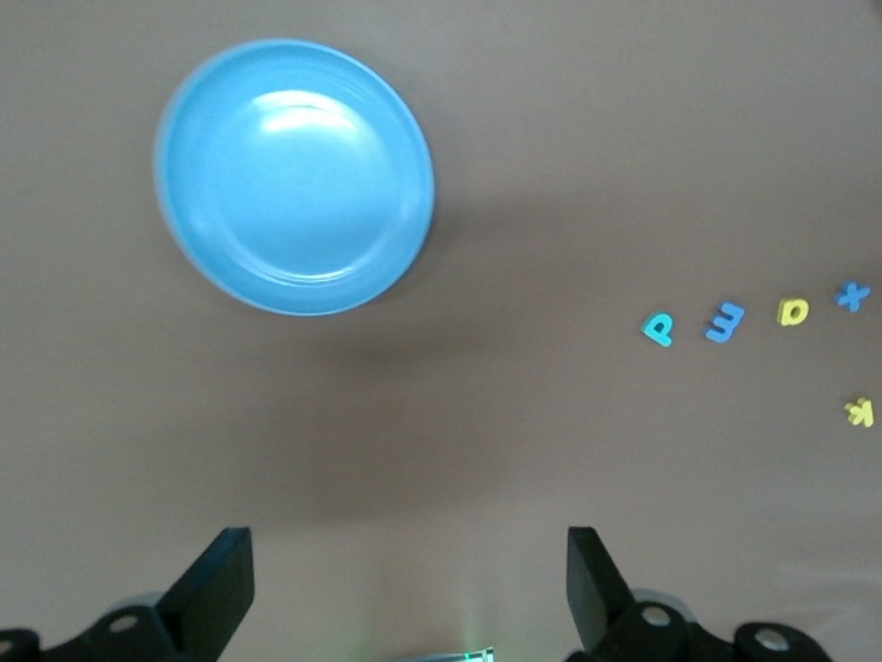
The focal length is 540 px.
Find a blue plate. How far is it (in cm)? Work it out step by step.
Position in the image: (292, 164)
Edge pixels: (155, 177), (432, 177)
Apparent span = 432 - 155 = 277 px
True span ≈ 19.8 cm
Distance from the camera = focal length * true span / apparent span = 540 * 19.8 / 277 = 38.6 cm
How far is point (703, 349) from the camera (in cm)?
50.1
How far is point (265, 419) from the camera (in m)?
0.480
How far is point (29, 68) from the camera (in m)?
0.367
